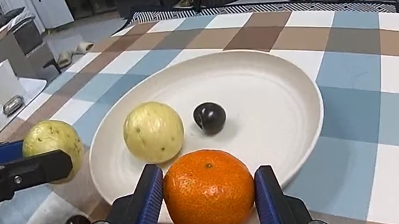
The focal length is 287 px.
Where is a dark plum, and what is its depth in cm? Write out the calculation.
Pixel: (209, 118)
Edge pixels: (199, 104), (221, 130)
Span in the image = √((221 - 199)² + (130 - 104)²) = 34 px
True span ≈ 2.9 cm
Depth = focal length × true span / span in the image = 287 × 2.9 / 34 = 24.5 cm
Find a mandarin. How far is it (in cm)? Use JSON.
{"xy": [209, 193], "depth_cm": 11.3}
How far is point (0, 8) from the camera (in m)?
3.15
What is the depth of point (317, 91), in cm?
21.8
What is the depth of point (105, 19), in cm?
291.7
